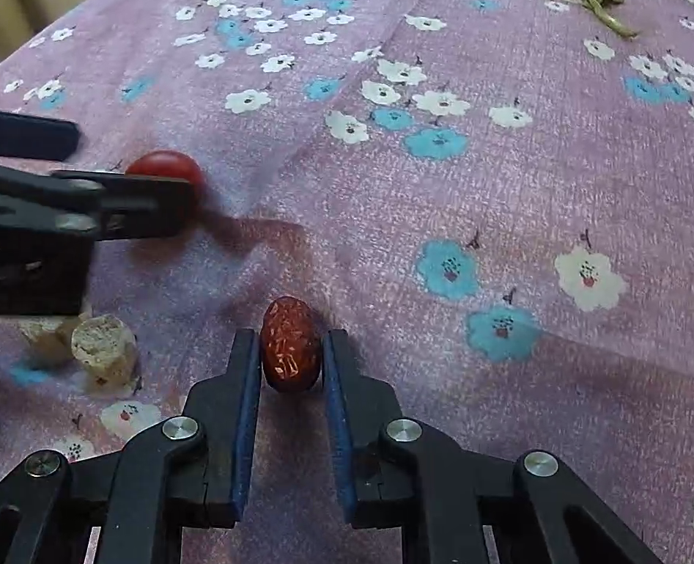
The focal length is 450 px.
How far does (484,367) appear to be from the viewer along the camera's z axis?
12.9 centimetres

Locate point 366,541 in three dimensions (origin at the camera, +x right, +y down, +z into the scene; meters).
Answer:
(0.007, 0.068, 0.104)

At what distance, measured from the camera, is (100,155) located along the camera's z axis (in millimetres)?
208

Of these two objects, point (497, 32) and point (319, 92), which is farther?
point (497, 32)

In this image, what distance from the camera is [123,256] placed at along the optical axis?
0.544 ft

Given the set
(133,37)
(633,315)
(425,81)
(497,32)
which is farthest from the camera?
(133,37)

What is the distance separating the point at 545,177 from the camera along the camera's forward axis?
0.554 ft

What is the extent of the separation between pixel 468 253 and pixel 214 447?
10.7 centimetres

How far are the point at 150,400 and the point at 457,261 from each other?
110 millimetres

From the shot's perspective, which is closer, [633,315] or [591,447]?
[591,447]

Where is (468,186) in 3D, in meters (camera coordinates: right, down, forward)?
(0.048, -0.036, 0.169)

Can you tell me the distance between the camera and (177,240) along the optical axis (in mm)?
167

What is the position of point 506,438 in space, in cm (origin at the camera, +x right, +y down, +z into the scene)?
(4.5, 4.4, 11.7)

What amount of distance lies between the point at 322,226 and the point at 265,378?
0.060 metres

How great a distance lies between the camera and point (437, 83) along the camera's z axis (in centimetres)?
21.3

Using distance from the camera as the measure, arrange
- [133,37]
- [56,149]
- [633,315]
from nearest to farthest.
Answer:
1. [633,315]
2. [56,149]
3. [133,37]

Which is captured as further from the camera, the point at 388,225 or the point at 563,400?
the point at 388,225

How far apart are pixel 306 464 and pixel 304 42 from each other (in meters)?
0.241

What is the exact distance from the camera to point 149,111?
0.224 meters

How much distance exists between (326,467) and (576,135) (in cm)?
17.4

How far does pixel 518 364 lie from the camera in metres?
0.128

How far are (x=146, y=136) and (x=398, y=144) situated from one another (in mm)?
131

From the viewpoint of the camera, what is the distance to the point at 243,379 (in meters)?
0.098
